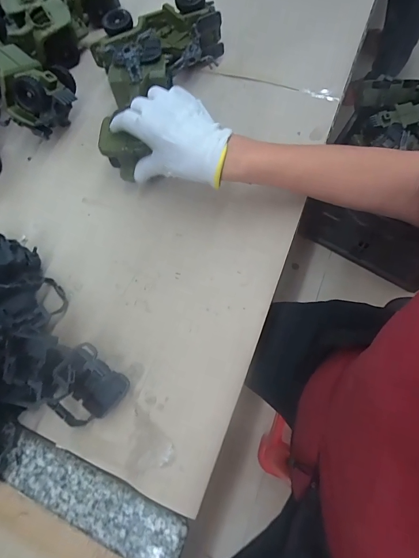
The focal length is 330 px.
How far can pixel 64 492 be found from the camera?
1.106ft

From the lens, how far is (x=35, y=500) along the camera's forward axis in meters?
0.336

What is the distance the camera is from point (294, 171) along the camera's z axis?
35.5cm

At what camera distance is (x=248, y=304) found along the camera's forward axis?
0.382 meters

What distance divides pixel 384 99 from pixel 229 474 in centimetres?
112.0

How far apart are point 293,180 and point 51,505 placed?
415 mm

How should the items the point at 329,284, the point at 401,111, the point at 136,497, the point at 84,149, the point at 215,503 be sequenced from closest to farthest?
the point at 136,497 < the point at 84,149 < the point at 401,111 < the point at 215,503 < the point at 329,284

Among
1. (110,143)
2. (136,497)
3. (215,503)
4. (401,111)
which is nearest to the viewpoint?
(136,497)

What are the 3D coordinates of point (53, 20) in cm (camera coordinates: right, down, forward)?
(-24.3, -40.4, 47.9)

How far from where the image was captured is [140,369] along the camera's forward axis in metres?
0.371

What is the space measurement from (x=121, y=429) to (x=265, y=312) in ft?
0.655

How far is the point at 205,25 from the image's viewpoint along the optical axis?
1.479 feet

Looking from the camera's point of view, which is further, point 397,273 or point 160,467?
point 397,273

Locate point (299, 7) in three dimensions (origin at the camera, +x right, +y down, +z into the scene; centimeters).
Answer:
(19.3, -58.1, 65.8)

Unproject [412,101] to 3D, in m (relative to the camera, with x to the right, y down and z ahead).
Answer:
(0.535, -0.469, 0.831)

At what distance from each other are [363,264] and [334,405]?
849 millimetres

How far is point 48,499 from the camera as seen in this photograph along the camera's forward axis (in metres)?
0.336

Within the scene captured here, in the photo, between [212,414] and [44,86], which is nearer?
[212,414]

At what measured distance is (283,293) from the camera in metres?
1.125

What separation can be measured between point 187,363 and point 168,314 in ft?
0.196

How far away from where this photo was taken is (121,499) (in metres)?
0.331

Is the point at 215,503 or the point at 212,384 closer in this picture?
the point at 212,384

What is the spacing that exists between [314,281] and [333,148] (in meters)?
0.809
